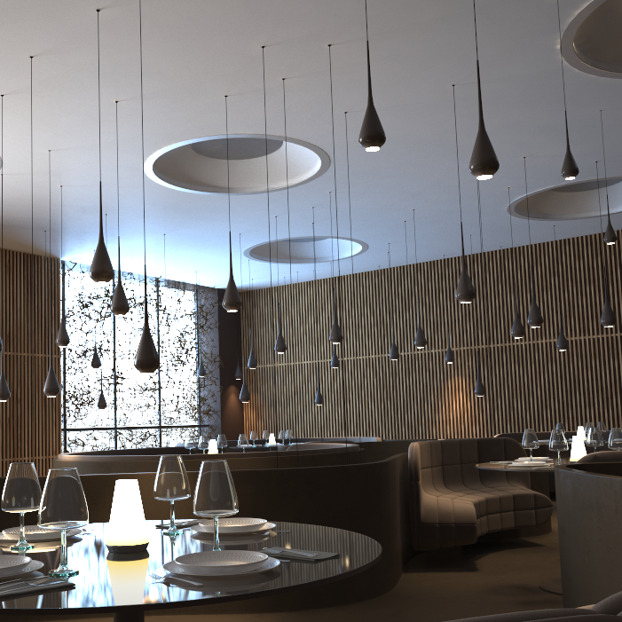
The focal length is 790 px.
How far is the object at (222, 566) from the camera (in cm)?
221.0
